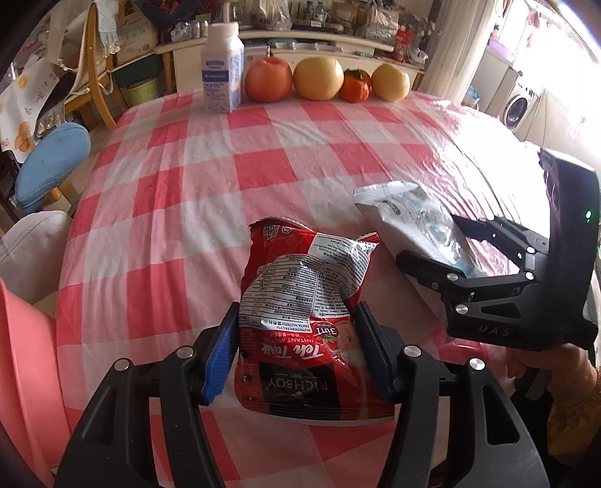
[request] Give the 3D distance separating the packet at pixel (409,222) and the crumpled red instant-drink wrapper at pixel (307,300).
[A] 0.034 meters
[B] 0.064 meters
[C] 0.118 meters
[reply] C
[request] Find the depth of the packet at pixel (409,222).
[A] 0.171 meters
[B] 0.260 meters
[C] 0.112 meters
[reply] A
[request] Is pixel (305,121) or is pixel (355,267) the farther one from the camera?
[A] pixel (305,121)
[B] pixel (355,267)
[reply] A
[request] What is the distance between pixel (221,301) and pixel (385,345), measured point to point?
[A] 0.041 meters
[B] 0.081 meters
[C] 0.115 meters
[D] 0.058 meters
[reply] C
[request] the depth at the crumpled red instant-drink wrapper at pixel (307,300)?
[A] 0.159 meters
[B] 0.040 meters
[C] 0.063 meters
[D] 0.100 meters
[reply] D
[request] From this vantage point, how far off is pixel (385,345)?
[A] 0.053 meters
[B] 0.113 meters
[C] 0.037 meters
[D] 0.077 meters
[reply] D
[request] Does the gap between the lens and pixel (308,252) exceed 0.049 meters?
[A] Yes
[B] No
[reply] A
